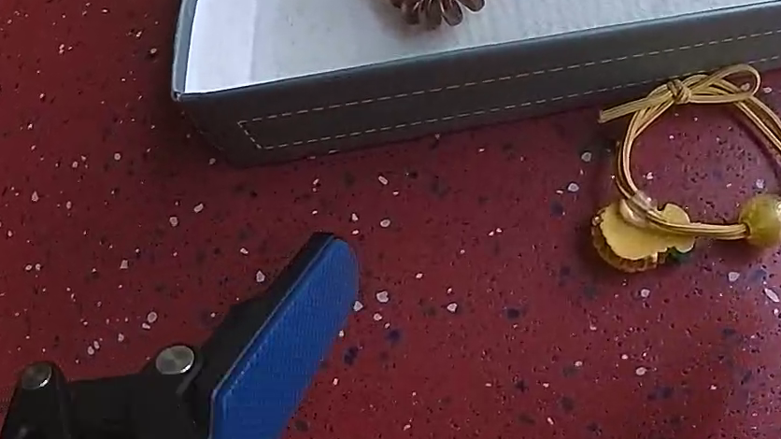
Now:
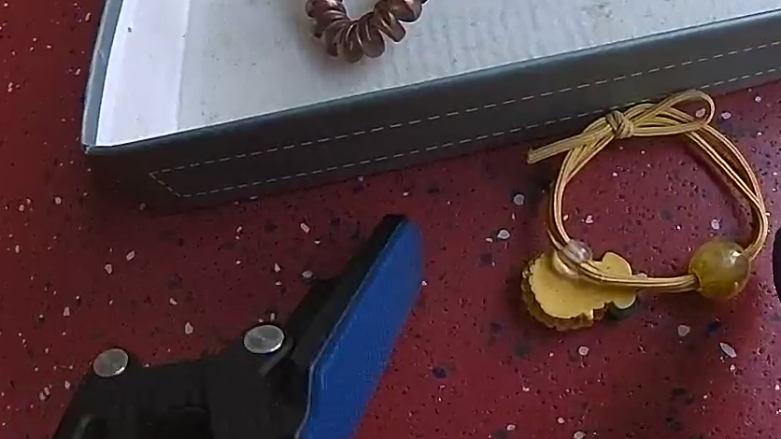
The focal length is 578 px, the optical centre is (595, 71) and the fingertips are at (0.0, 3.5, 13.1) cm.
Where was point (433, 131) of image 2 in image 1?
[507, 91]
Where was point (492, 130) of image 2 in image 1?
[562, 93]
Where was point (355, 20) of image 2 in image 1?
out of view
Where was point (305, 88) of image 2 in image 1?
[386, 50]
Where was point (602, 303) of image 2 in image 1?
[665, 247]
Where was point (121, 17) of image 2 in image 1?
out of view
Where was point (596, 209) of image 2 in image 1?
[657, 166]
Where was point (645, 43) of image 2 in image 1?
[695, 19]
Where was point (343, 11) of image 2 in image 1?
out of view
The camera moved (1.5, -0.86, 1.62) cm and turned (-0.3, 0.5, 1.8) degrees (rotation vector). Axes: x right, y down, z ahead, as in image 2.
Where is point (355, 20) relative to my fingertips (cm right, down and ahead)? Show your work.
Match in image 1: out of view, so can't triangulate
Depth ≈ 13.8 cm
Right of the camera ≈ -6.1 cm
Down from the camera ≈ -1.3 cm
From the fingertips = (right, down, depth) - fingertips = (-6.1, -1.3, 13.8) - (0.0, 3.5, 13.1) = (-6.1, -4.8, 0.7) cm
Would closing now pinch that exact spot? no
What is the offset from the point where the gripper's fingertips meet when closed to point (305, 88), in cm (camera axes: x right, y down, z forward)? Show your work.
Match in image 1: (386, 50)
Lens distortion: too large to triangulate
Depth ≈ 13.8 cm
Right of the camera ≈ -7.6 cm
Down from the camera ≈ 0.4 cm
From the fingertips = (right, down, depth) - fingertips = (-7.6, 0.4, 13.8) - (0.0, 3.5, 13.1) = (-7.6, -3.1, 0.7) cm
Would closing now pinch that exact spot? no
